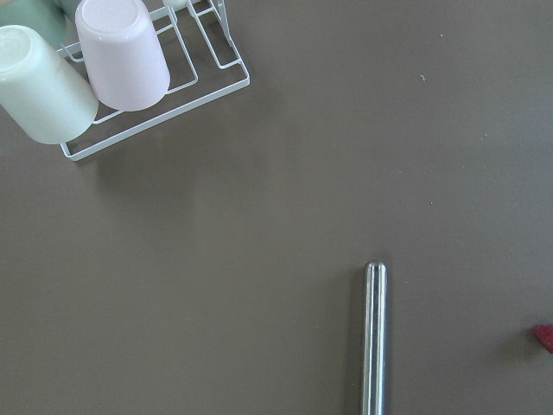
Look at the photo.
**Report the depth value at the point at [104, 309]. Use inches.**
17.0 inches

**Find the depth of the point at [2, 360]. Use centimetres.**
42.0 centimetres

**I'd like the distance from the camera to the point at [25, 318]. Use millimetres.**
428 millimetres

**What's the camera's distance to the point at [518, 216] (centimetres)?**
45.6 centimetres

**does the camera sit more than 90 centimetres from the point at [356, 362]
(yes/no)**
no

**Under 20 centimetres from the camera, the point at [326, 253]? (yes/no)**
no

